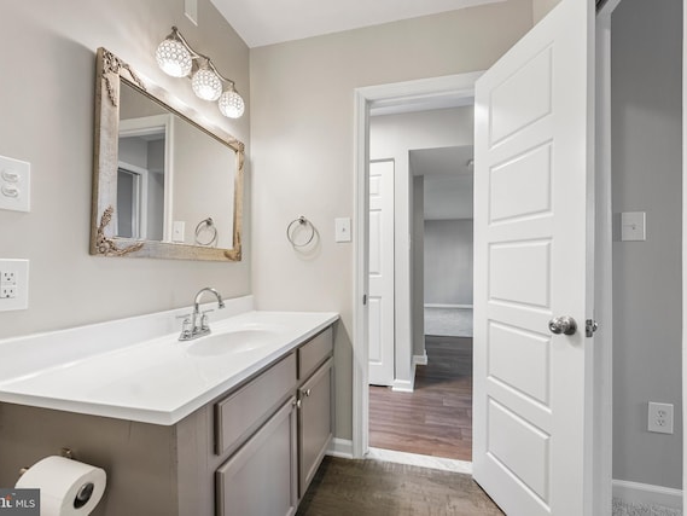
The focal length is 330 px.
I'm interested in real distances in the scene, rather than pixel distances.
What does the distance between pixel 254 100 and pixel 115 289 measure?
142 cm

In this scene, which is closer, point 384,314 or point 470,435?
point 470,435

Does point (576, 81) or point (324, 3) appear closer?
point (576, 81)

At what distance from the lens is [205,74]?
4.89 ft

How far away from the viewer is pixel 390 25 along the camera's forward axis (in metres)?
1.85

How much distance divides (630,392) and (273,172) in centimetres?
211

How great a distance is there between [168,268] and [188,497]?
0.91 m

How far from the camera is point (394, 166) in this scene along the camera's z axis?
289 cm

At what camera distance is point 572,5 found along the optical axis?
3.78 ft

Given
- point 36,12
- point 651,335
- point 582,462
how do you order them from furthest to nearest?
point 651,335, point 582,462, point 36,12

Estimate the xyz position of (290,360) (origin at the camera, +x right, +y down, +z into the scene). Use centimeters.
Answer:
(-20, 39, 127)

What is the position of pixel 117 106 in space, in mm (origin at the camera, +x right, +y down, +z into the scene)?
(-787, -526, 1150)

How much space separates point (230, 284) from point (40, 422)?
1.07 meters

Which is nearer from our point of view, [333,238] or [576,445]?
[576,445]

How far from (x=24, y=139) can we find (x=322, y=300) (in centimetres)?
138

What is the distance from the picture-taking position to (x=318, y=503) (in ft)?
4.91

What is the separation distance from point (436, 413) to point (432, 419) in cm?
10

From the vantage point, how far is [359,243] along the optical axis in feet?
6.09

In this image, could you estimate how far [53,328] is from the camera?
96 cm

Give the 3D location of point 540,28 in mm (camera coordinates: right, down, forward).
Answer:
(778, -907, 1308)

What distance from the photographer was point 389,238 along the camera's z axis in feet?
9.56

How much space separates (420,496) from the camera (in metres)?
1.56

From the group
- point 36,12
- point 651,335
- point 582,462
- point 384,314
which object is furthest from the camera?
point 384,314
